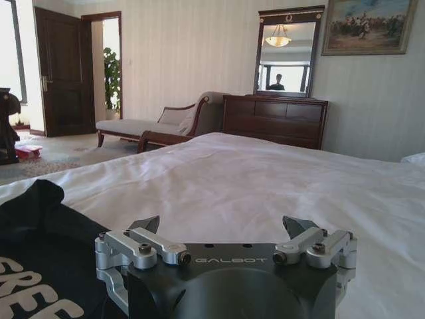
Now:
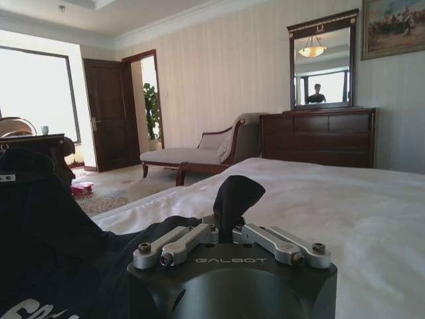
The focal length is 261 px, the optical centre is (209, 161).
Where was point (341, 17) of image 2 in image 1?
[309, 11]
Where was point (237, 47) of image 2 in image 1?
[208, 24]
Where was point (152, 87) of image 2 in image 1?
[113, 53]
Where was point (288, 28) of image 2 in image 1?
[260, 12]
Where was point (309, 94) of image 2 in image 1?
[270, 83]
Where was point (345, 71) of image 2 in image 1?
[305, 66]
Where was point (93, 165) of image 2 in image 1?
[41, 129]
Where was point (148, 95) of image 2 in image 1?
[108, 61]
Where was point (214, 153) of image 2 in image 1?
[174, 128]
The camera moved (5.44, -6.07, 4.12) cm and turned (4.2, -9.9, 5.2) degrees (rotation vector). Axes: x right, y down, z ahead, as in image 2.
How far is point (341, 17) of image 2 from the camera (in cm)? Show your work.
In image 1: (309, 11)
Lens distortion: small
Without the rotation = (309, 11) rotated by (-4.2, 9.9, -5.2) degrees = (345, 14)
Shift in x = 345 - 341 = 4 px, too small to triangulate
Depth by eye ≈ 273.8 cm
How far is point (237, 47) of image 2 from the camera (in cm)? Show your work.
In image 1: (208, 24)
Lens distortion: small
Without the rotation = (208, 24) rotated by (-4.2, 9.9, -5.2) degrees = (241, 45)
Shift in x = 241 - 237 = 4 px, too small to triangulate
Depth by eye ≈ 356.8 cm
